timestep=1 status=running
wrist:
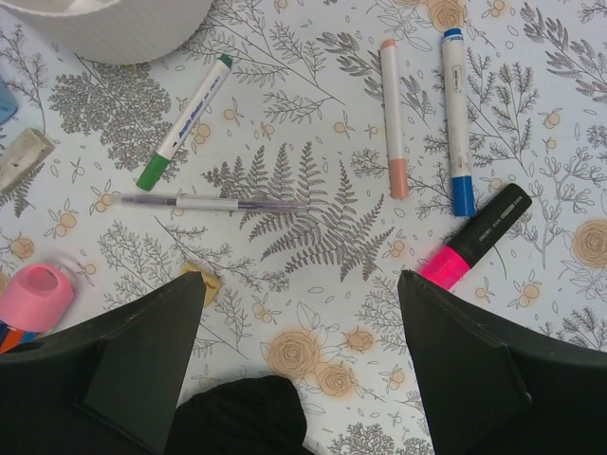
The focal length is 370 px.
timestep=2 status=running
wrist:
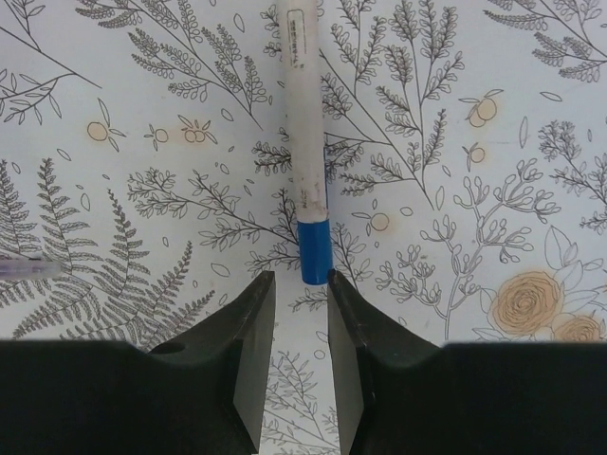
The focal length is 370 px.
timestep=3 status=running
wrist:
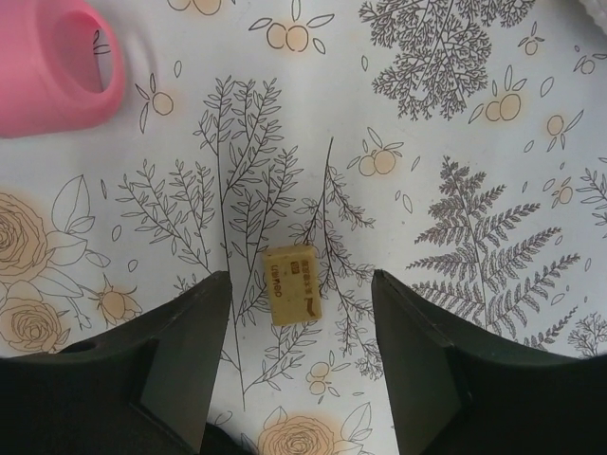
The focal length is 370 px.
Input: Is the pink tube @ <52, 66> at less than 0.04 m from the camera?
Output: No
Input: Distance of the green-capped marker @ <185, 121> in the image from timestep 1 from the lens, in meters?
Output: 0.285 m
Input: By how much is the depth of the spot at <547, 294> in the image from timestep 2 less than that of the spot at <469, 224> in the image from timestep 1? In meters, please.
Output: 0.092 m
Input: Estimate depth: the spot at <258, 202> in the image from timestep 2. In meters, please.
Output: 0.175 m
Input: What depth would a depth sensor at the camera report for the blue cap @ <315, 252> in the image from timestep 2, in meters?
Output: 0.172 m
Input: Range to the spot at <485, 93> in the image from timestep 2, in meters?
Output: 0.164 m
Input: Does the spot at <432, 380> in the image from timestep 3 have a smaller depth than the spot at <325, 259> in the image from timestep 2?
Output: Yes
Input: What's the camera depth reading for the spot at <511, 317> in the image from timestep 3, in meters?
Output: 0.189 m
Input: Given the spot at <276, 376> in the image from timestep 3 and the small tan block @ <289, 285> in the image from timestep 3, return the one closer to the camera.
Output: The small tan block @ <289, 285> in the image from timestep 3
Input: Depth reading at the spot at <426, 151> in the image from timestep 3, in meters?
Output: 0.162 m
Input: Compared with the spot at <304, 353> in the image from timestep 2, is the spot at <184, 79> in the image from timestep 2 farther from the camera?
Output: No
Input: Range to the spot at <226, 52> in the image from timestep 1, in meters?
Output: 0.293 m
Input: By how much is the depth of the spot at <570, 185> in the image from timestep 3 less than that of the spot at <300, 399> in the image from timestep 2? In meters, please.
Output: 0.040 m
